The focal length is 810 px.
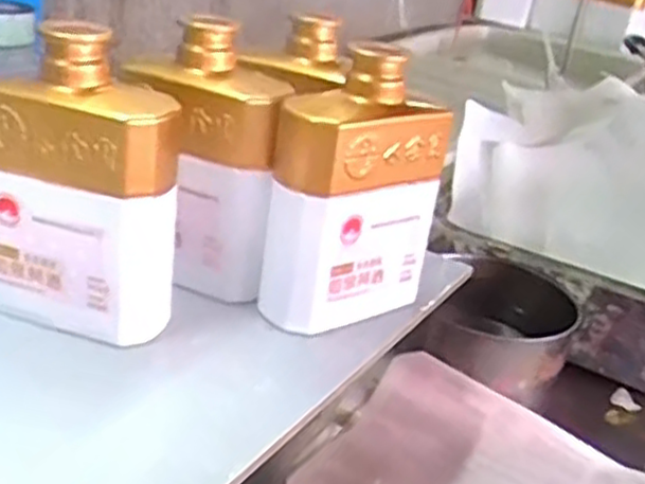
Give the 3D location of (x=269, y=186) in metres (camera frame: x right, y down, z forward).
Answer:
(-0.031, -0.032, 0.469)

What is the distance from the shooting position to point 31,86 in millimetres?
409

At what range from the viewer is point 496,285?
72.3cm

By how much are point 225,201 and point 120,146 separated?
9.6cm

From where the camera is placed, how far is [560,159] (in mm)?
940

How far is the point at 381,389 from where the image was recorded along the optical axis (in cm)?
61.9

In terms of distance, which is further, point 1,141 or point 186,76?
point 186,76

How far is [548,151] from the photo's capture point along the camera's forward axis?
37.60 inches

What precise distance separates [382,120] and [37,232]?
7.81 inches

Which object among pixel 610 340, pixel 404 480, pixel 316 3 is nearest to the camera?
pixel 404 480

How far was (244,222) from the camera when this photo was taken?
1.585ft

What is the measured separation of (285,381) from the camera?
493 mm

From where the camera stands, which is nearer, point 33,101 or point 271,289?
point 33,101

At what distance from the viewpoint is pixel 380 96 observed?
46.6 centimetres

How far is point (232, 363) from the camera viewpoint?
1.622 feet

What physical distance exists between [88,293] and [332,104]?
0.561 feet

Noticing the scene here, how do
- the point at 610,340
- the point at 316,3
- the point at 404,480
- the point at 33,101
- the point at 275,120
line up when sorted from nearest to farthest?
the point at 33,101
the point at 275,120
the point at 404,480
the point at 610,340
the point at 316,3

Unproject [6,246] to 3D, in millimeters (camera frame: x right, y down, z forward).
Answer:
(-174, 2, 442)

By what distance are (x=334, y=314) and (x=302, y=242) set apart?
0.06 m

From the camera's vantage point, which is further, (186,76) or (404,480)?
(404,480)

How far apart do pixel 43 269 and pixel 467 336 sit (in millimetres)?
308

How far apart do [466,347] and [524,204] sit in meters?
0.24

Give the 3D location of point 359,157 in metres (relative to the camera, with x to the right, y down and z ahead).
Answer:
(0.021, -0.047, 0.451)
